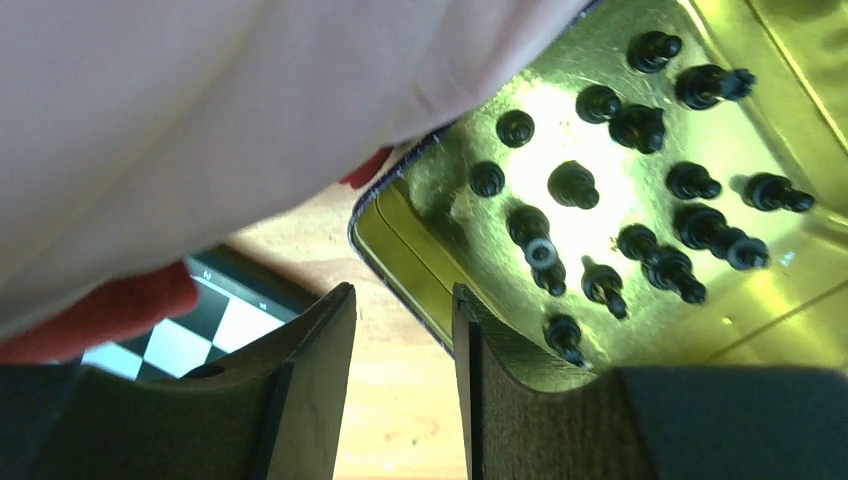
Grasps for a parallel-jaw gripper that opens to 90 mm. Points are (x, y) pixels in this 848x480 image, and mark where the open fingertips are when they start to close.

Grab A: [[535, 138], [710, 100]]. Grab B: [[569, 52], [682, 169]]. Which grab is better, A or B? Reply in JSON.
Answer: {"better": "B", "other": "blocked"}

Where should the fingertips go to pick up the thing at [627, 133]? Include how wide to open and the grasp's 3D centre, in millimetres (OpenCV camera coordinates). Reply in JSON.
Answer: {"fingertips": [[601, 158], [656, 85]], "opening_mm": 35, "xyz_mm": [86, -48, 178]}

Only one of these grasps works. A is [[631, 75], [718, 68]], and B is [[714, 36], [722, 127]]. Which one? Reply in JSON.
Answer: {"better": "B", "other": "blocked"}

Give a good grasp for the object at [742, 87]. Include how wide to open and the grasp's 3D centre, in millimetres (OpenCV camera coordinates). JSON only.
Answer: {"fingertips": [[677, 116], [736, 56]], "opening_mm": 29, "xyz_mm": [114, -60, 170]}

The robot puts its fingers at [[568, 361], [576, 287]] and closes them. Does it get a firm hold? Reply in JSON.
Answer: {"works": false, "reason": "misses"}

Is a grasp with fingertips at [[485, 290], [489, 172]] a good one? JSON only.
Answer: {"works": false, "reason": "misses"}

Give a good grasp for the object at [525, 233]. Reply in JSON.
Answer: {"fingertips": [[493, 231], [572, 232]]}

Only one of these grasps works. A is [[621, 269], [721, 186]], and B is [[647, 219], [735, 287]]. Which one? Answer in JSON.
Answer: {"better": "B", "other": "blocked"}

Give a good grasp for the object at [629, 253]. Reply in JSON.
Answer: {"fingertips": [[662, 223], [719, 286]]}

